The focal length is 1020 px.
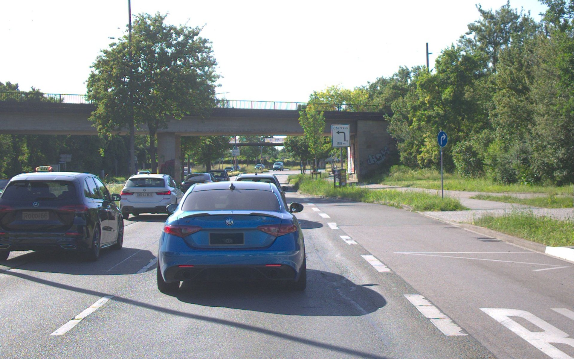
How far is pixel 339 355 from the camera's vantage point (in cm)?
877

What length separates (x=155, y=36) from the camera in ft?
204

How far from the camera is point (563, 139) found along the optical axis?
46.0 m

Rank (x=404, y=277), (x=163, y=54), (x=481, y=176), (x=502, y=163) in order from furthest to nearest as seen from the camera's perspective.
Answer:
(x=163, y=54) > (x=481, y=176) > (x=502, y=163) > (x=404, y=277)

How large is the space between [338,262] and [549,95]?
3023 centimetres

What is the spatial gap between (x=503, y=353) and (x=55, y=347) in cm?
399

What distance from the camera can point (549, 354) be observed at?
893 cm

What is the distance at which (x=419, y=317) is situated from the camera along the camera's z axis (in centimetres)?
1113

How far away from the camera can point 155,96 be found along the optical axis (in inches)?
2352

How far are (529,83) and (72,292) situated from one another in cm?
4050

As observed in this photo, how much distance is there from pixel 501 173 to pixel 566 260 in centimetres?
3439

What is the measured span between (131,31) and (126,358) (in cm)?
5612

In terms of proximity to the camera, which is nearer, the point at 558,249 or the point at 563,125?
the point at 558,249

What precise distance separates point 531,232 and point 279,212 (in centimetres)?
1221

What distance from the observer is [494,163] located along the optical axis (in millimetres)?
52641

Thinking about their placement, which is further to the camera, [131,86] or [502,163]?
[131,86]

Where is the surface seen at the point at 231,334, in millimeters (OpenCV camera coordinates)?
(-521, 1535, 10000)

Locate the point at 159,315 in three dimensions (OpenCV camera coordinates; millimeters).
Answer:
(-1380, 1525, 11271)

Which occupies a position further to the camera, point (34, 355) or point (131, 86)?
point (131, 86)

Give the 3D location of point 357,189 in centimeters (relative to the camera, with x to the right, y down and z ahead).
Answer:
(388, 74, 5509)

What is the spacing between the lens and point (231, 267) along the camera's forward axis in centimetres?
1177

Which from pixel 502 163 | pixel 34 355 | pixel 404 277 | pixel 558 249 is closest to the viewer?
pixel 34 355

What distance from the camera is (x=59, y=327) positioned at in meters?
10.4
